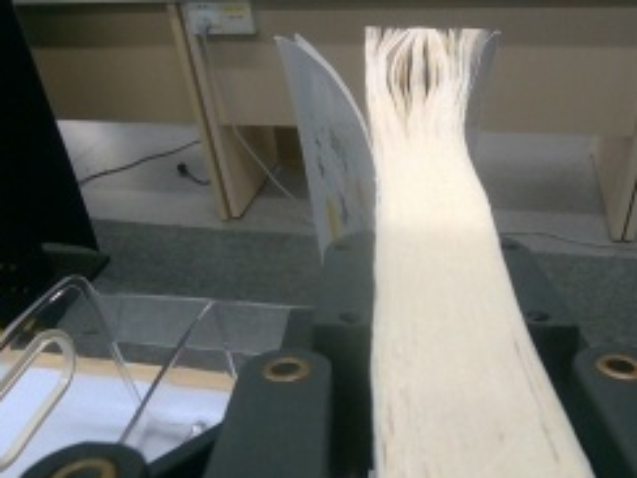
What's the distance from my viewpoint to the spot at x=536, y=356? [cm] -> ~7.1 centimeters.
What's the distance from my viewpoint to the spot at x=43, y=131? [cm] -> ~142.6 centimeters.
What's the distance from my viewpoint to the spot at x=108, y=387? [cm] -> ~45.8 centimeters.
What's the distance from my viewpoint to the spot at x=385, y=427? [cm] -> ~6.5 centimeters.
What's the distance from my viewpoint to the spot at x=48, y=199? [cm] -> ~153.8 centimeters.
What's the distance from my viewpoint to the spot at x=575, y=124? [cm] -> ~138.8 centimeters.
